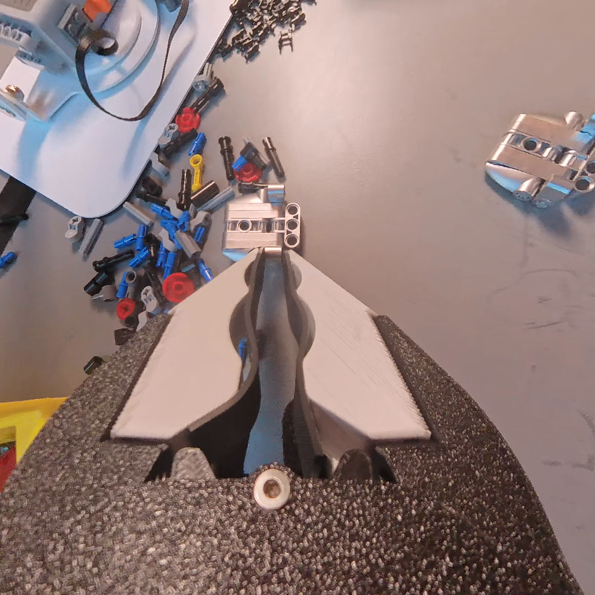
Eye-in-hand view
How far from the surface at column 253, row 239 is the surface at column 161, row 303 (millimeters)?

62 millimeters

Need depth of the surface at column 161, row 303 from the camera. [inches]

6.6 inches

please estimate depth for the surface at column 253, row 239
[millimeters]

156 millimeters

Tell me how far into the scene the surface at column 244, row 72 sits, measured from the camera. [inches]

7.3 inches

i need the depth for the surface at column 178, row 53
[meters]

0.192 meters

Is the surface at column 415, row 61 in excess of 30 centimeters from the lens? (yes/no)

no

